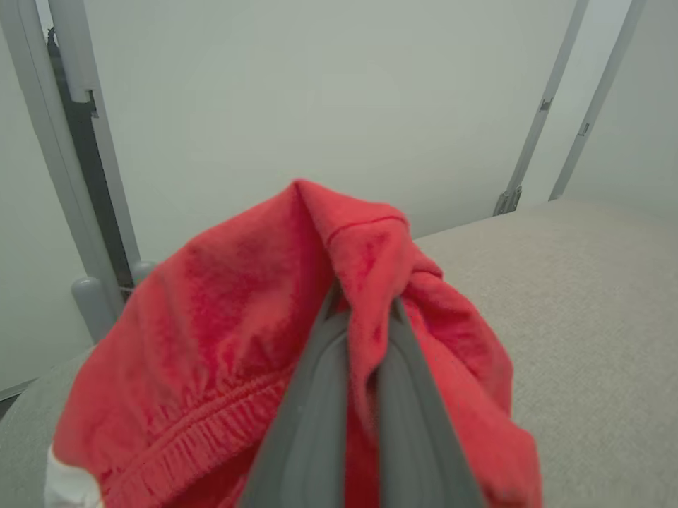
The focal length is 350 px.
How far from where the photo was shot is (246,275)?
105mm

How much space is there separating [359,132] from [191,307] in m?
0.60

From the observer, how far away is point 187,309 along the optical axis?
104mm

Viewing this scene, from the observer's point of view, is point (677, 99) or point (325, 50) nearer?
point (325, 50)

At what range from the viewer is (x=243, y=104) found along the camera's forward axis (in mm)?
512

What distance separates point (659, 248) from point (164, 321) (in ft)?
2.25

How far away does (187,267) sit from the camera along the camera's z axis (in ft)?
0.35

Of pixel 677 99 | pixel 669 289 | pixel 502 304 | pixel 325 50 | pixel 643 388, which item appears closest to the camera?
pixel 643 388

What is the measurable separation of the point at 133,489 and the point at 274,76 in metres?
0.53

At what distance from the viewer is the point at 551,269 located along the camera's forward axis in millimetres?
412

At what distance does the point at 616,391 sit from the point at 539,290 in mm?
131

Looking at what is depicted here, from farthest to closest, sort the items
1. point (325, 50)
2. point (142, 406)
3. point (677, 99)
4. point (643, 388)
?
point (677, 99) → point (325, 50) → point (643, 388) → point (142, 406)

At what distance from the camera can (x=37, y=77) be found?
1.254 feet

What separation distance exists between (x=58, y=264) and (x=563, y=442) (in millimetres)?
621

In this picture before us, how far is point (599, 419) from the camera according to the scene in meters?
0.24

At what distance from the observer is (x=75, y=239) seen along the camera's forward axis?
0.49 m

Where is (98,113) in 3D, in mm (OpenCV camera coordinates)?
(-292, -171, 429)

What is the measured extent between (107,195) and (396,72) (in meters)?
0.51

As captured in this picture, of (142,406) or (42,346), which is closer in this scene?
(142,406)

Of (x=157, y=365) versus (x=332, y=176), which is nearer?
(x=157, y=365)

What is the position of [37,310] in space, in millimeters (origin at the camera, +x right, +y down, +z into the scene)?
(-432, 82, 510)

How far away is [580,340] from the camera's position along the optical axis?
306 millimetres

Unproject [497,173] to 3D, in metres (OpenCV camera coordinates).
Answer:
(0.465, -0.236, 0.975)
